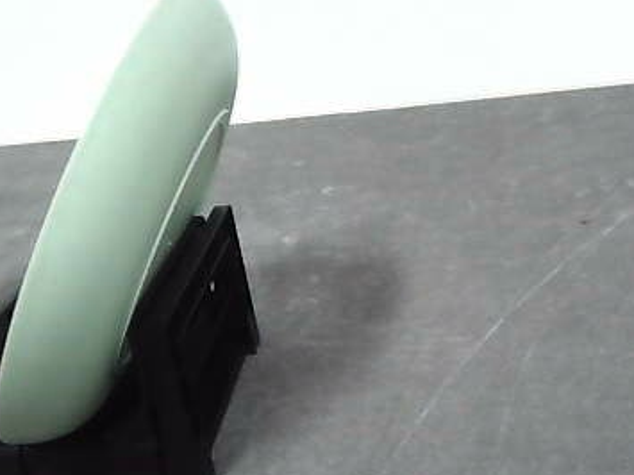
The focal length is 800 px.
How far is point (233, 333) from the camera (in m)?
0.398
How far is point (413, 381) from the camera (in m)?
0.377
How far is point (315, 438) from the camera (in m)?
0.351
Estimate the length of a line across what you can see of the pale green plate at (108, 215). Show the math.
Physical size ≈ 17.7 cm
Edge pixels: (4, 442), (226, 11)
Size in pixels = √((226 - 4)² + (442 - 11)²) = 485 px
